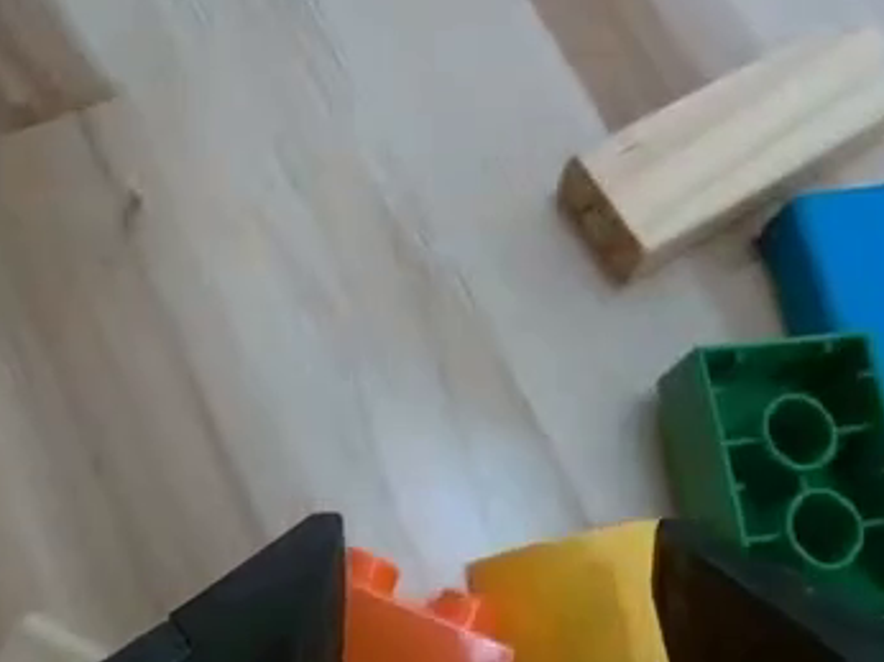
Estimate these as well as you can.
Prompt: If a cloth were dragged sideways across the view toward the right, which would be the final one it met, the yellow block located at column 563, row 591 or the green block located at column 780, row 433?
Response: the green block

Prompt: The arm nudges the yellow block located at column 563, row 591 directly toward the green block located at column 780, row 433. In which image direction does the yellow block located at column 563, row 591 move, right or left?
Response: right

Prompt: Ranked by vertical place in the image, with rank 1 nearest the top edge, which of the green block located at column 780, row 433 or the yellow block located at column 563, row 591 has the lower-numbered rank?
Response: the green block

